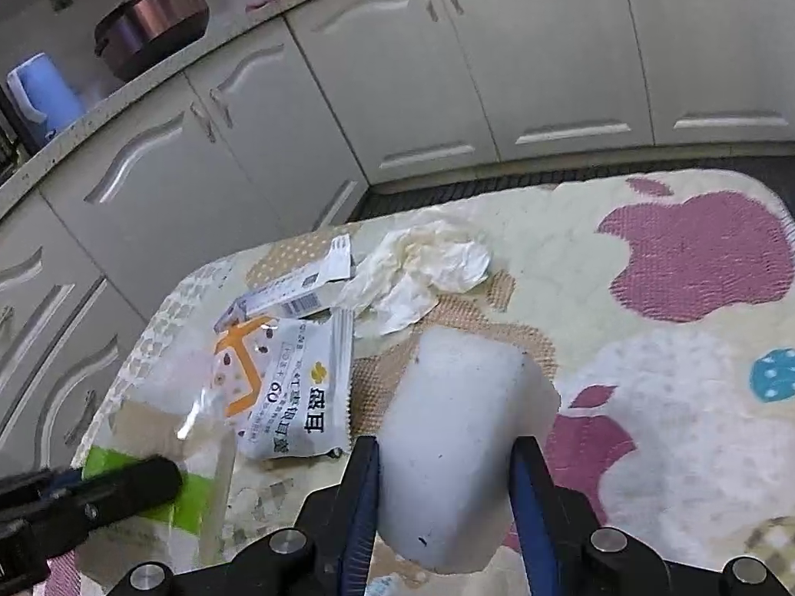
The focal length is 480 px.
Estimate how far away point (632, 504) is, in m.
0.176
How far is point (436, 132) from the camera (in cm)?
133.7
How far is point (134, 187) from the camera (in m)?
0.759
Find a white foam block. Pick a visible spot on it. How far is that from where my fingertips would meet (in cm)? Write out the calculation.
Where the fingertips would meet: at (440, 462), depth: about 12.9 cm
White foam block: at (455, 439), depth: about 10.6 cm
Ahead = object depth - fingertip depth = 10.6 - 12.9 = -2.3 cm
Right of the fingertips: about 0.3 cm
Down from the fingertips: about -1.2 cm
Distance = sqrt(ahead^2 + right^2 + down^2) = sqrt((-2.3)^2 + 0.3^2 + (-1.2)^2) = 2.6 cm
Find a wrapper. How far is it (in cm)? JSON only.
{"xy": [187, 497], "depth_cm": 15.7}
